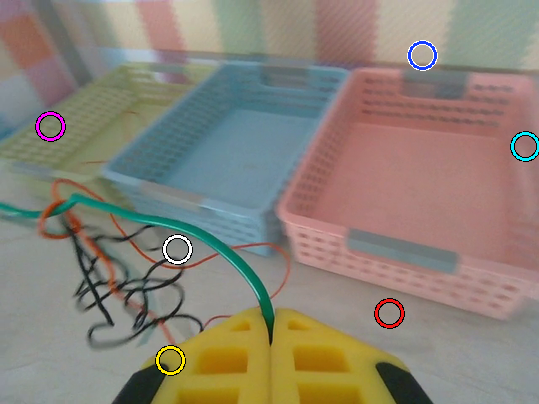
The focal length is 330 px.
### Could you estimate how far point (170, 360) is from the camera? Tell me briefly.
That's 6.5 cm.

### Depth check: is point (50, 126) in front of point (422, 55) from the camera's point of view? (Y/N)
N

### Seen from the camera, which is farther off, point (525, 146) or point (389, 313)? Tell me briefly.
The farther one is point (525, 146).

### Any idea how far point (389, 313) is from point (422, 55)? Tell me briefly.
The distance is about 34.3 cm.

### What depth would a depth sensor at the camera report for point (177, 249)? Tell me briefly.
38.5 cm or so.

